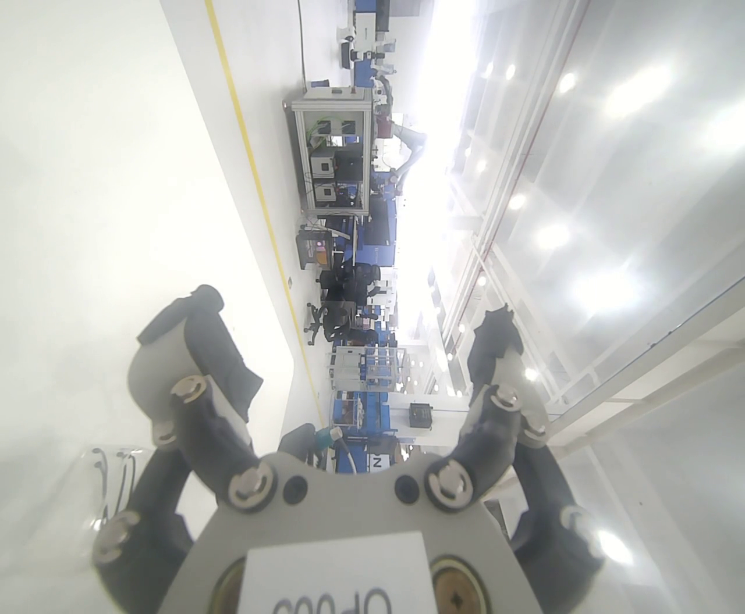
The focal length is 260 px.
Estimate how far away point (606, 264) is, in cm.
346.5
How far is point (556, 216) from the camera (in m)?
4.316
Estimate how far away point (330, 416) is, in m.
5.599
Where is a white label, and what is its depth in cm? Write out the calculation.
Pixel: (379, 574)
Endpoints: (244, 572), (429, 572)
Size in the image = 429 - 244 = 185 px
Real size ≈ 3.8 cm
Depth = focal length × real size / size in the image = 260 × 3.8 / 185 = 5.3 cm
